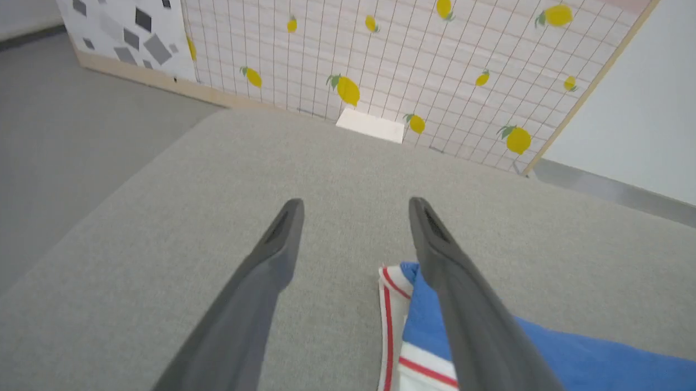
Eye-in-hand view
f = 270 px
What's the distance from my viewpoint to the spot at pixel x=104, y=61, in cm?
102.1 cm
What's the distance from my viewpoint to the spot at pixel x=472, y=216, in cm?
34.0 cm
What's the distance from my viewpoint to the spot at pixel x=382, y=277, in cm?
26.0 cm
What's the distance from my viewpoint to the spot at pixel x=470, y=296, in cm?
6.7 cm
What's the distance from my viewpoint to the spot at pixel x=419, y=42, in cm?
75.8 cm
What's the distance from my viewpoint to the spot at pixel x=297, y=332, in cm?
21.8 cm
